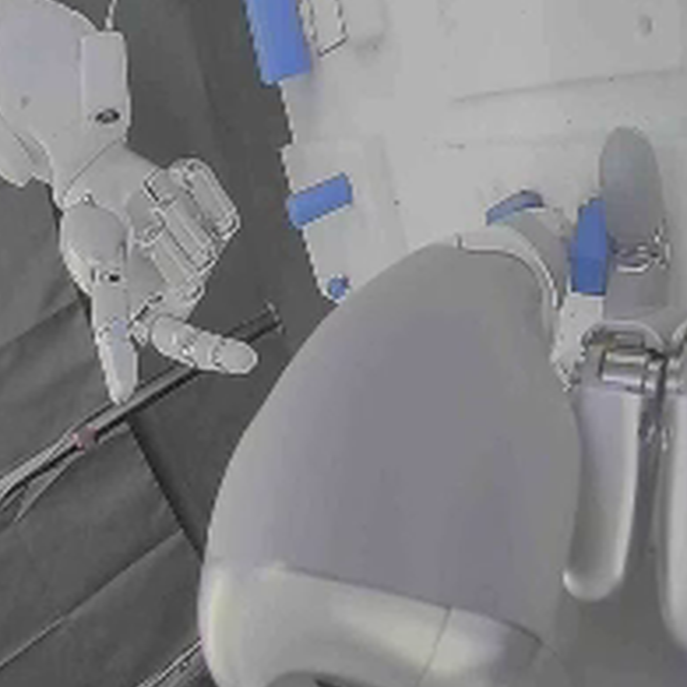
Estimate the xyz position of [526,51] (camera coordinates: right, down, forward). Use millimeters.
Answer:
(52, -72, 127)

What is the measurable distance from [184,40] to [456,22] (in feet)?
3.154

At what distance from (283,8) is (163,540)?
4.067ft

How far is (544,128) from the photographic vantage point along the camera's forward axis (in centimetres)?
14.1

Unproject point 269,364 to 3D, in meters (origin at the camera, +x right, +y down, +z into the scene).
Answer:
(-0.180, 0.041, 1.191)

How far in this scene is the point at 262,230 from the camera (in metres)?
0.665

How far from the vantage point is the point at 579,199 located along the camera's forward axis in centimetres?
13.2

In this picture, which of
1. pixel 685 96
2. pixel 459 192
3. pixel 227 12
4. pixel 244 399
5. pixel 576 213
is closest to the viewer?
pixel 685 96

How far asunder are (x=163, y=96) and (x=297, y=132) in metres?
0.741

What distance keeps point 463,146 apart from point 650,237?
87 millimetres

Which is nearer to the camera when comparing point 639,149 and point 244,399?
point 639,149

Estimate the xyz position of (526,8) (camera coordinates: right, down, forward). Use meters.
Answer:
(0.050, -0.080, 0.120)

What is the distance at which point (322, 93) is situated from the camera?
0.980ft

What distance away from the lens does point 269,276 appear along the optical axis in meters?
0.747

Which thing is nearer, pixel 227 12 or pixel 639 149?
pixel 639 149

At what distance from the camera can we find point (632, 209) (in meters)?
0.107

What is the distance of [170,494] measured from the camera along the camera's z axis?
1246 millimetres

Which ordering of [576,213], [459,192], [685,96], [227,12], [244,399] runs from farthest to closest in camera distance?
[244,399] → [227,12] → [459,192] → [576,213] → [685,96]

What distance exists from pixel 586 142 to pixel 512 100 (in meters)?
0.038

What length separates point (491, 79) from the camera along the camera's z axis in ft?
0.481

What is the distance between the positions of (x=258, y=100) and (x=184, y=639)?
121.9 cm

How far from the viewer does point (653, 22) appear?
8.6 cm

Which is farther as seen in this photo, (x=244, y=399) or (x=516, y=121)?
(x=244, y=399)
